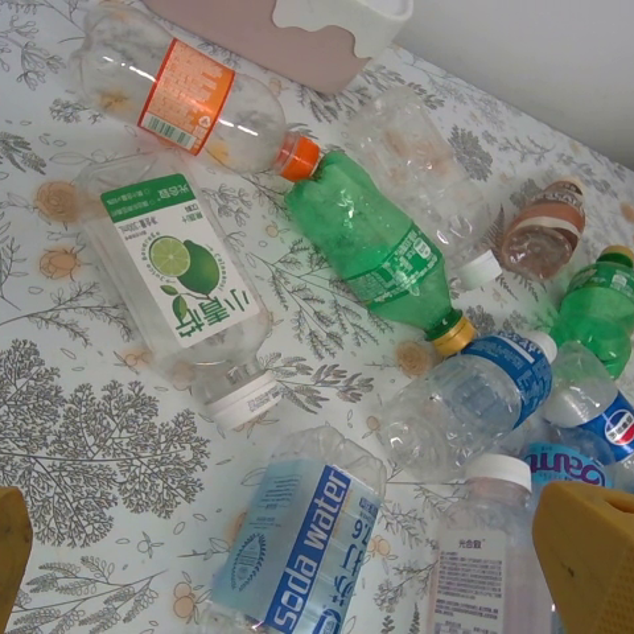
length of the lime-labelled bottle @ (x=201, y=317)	0.157 metres
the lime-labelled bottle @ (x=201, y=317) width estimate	0.066 metres
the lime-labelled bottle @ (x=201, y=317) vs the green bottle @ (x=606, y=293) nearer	the lime-labelled bottle
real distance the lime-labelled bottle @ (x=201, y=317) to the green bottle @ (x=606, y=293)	0.369 metres
